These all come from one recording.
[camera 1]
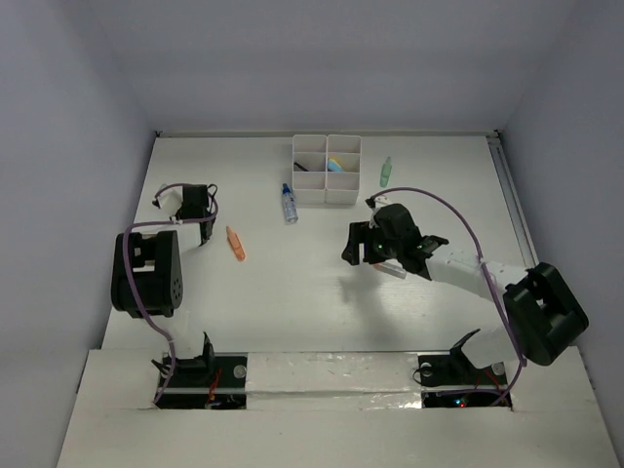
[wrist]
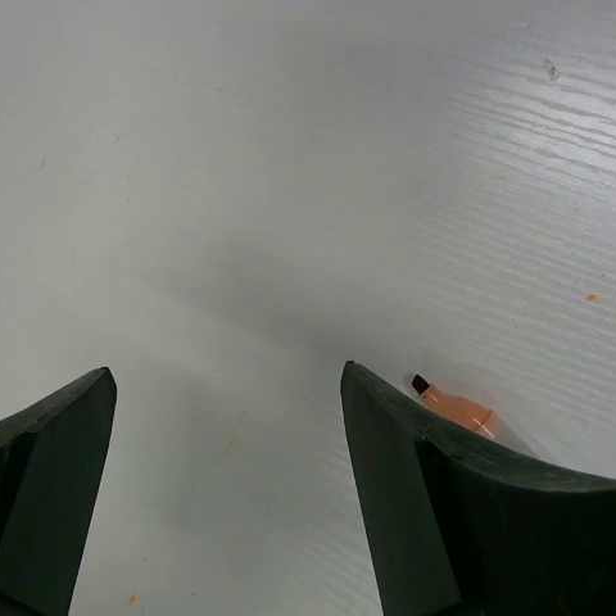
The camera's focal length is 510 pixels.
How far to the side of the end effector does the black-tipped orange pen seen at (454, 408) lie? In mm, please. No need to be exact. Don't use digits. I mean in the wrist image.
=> Right by eighty-one millimetres.
